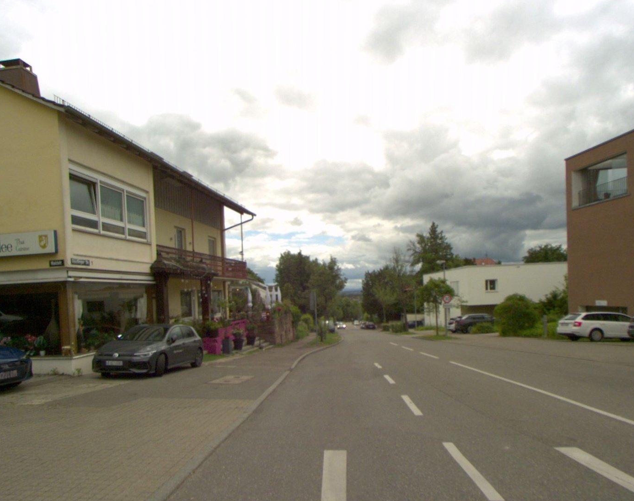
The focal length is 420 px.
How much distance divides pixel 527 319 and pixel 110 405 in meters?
26.8

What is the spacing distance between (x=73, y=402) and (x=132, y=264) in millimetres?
6411

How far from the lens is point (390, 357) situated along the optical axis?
16.6m

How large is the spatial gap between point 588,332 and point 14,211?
23.1m

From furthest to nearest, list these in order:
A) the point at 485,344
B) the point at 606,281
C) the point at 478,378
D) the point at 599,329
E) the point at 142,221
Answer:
the point at 606,281, the point at 485,344, the point at 599,329, the point at 142,221, the point at 478,378

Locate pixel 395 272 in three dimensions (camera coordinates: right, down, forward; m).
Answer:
(7.69, 2.41, 41.81)

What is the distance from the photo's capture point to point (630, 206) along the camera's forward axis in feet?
78.2

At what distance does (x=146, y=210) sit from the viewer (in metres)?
15.4

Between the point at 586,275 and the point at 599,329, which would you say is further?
the point at 586,275

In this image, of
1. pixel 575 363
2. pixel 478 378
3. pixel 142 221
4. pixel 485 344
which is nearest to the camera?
pixel 478 378

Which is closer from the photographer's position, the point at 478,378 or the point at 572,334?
the point at 478,378

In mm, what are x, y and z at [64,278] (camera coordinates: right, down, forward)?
(-6805, 793, 11137)

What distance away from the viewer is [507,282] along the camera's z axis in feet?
164

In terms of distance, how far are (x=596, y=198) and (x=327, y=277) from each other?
17.8 m

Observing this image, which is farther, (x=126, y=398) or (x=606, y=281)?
(x=606, y=281)

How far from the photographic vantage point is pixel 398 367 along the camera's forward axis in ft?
42.8

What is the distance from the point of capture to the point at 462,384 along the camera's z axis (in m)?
9.34

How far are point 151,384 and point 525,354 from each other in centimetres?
1439

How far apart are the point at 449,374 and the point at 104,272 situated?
10.5 metres

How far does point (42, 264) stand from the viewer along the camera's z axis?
1115 cm

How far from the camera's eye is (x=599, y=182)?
27.6m

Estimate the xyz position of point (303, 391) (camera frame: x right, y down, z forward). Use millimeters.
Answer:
(-312, 3197, 9111)

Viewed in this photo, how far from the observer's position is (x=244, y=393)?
8.98m
